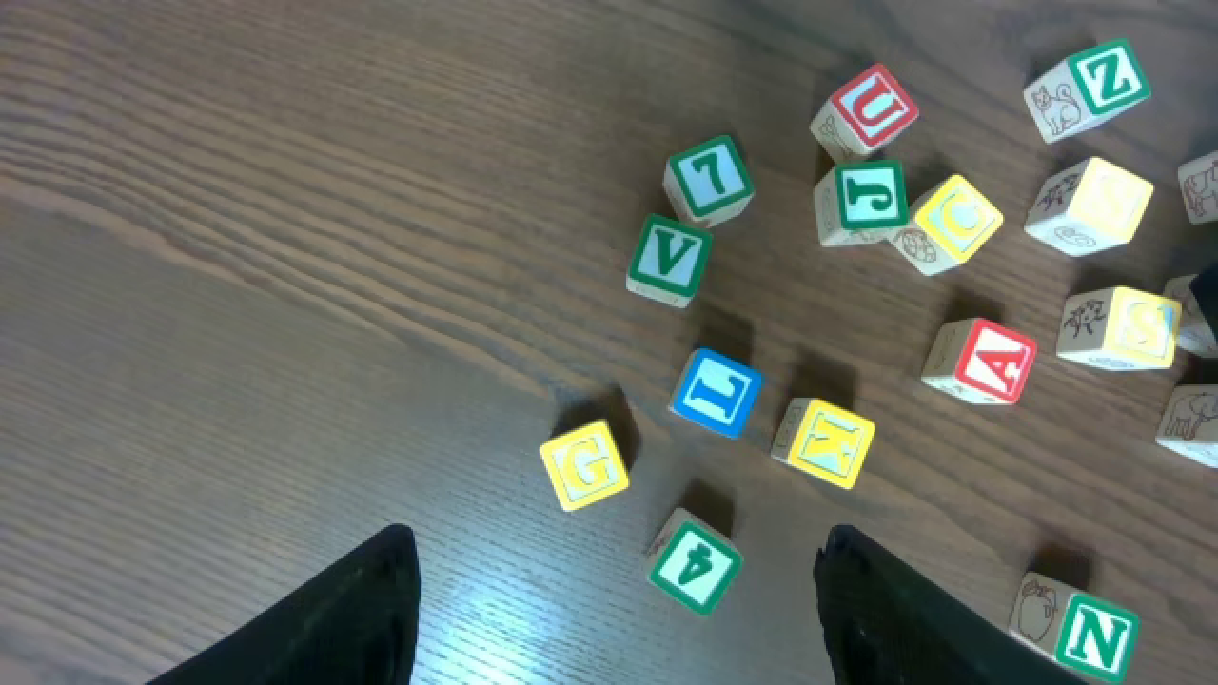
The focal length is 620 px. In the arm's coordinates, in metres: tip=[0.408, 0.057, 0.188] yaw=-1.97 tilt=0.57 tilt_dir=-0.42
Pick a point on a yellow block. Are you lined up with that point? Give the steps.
Yellow block: pixel (581, 455)
Spot straight below the gripper: (603, 468)
Gap right in the image ~ -0.010 m
Gap up in the image ~ 0.006 m
Image right, in the arm's axes = (cos(yaw), sin(yaw)) = (cos(-1.97), sin(-1.97)) = (-0.389, -0.921)
Image up, in the arm's axes = (-sin(yaw), cos(yaw)) = (0.921, -0.389)
Move = gap right * image right + gap up * image up = -0.010 * (-0.389, -0.921) + 0.006 * (0.921, -0.389) = (0.009, 0.007) m
Target = tip + move = (0.408, 0.057) + (0.009, 0.007) = (0.417, 0.064) m
Length of the move = sqrt(0.009**2 + 0.007**2) = 0.011 m
Lined up (within 0.02 m)? 0.011 < 0.02, so yes
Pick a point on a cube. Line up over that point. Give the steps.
Cube: pixel (868, 111)
Spot straight below the gripper: (603, 468)
Gap right in the image ~ 0.115 m
Gap up in the image ~ 0.157 m
Image right, in the arm's axes = (cos(yaw), sin(yaw)) = (cos(-1.97), sin(-1.97)) = (-0.389, -0.921)
Image up, in the arm's axes = (-sin(yaw), cos(yaw)) = (0.921, -0.389)
Move = gap right * image right + gap up * image up = 0.115 * (-0.389, -0.921) + 0.157 * (0.921, -0.389) = (0.100, -0.167) m
Target = tip + move = (0.408, 0.057) + (0.100, -0.167) = (0.508, -0.110) m
Length of the move = sqrt(0.100**2 + (-0.167)**2) = 0.195 m
Already lined up (within 0.02 m)? 0.195 >= 0.02, so no
